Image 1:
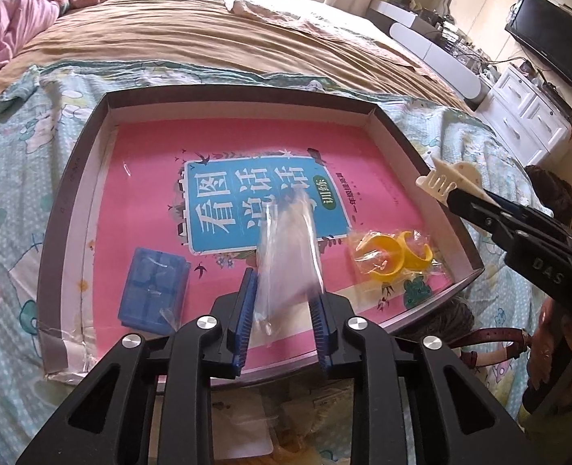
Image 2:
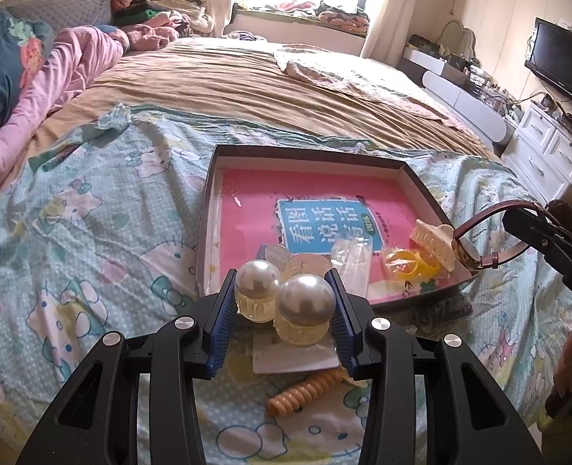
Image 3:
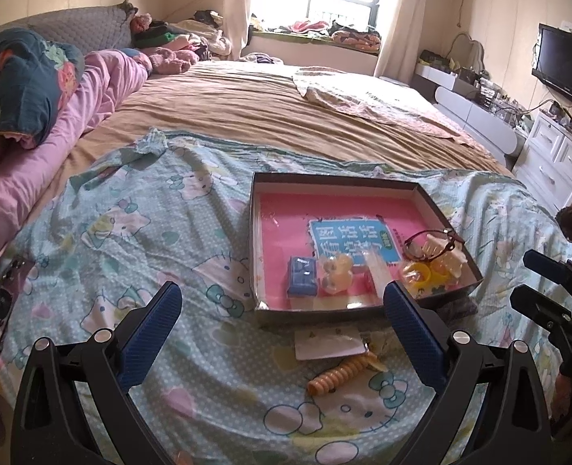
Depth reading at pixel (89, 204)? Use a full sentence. Measured from the camera, pixel (89, 204) is 31.2 cm away.
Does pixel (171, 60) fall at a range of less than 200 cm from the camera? yes
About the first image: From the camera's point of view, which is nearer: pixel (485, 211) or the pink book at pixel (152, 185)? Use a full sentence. Looking at pixel (485, 211) and the pink book at pixel (152, 185), the camera sits closer to pixel (485, 211).
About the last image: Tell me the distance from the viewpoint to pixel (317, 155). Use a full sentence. The depth of pixel (317, 155) is 51.2 cm.
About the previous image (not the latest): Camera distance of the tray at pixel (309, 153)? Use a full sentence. The distance from the camera to the tray at pixel (309, 153) is 33.3 cm.
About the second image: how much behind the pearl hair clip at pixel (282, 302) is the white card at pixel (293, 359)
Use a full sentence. Taking the pearl hair clip at pixel (282, 302) as the reference, the white card at pixel (293, 359) is farther away by 7.9 cm.
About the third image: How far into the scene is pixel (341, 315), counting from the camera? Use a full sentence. The range from the camera to pixel (341, 315) is 22.4 cm.
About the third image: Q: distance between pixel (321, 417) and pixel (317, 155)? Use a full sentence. The segment joining pixel (321, 417) and pixel (317, 155) has a length of 47.4 cm.
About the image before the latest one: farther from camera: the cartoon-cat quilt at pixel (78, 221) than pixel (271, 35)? no
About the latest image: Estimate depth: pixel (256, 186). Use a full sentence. The camera's distance to pixel (256, 186) comes out to 37.5 cm.
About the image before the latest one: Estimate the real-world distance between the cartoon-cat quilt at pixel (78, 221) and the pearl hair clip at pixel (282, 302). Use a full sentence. The cartoon-cat quilt at pixel (78, 221) and the pearl hair clip at pixel (282, 302) sit about 28.4 cm from each other.
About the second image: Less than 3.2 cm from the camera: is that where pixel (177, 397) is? no
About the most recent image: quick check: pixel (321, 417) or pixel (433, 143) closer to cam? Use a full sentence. Of pixel (321, 417) and pixel (433, 143), the camera is closer to pixel (321, 417).
